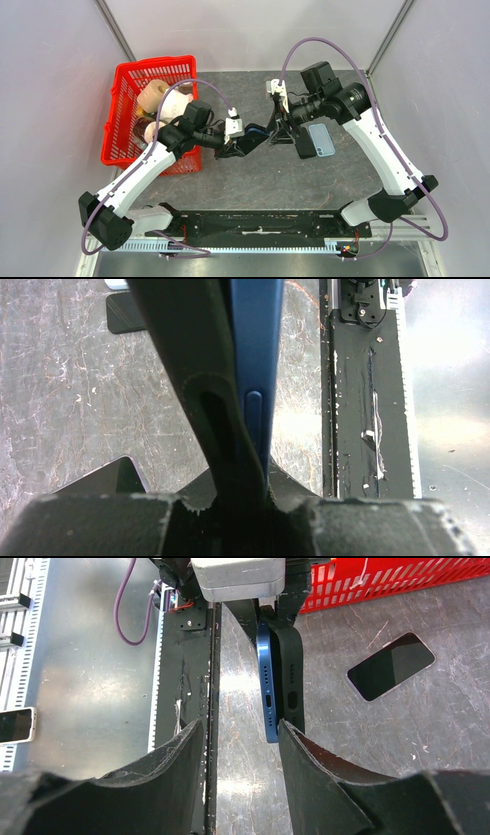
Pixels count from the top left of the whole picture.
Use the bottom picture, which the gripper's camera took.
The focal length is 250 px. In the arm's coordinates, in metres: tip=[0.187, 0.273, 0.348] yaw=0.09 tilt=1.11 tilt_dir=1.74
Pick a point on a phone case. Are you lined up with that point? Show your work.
Phone case: at (290, 668)
Where the gripper would land, going straight down: (271, 743)
Gap right in the picture ≈ 0.031 m
Gap up in the picture ≈ 0.029 m
Picture right, in the arm's axes = (cos(yaw), sin(yaw)) = (cos(0.09), sin(0.09)) = (0.996, 0.090)
Picture up, in the arm's axes = (-sin(yaw), cos(yaw)) = (-0.090, 0.996)
Move = gap right × picture right + gap up × picture up = 0.031 × (0.996, 0.090) + 0.029 × (-0.090, 0.996) = (0.028, 0.032) m
Target = tip + move = (0.187, 0.273) + (0.028, 0.032) = (0.215, 0.305) m
Length of the move = √(0.028² + 0.032²) = 0.043 m
Lined up (within 0.02 m)? 0.043 ≥ 0.02, so no
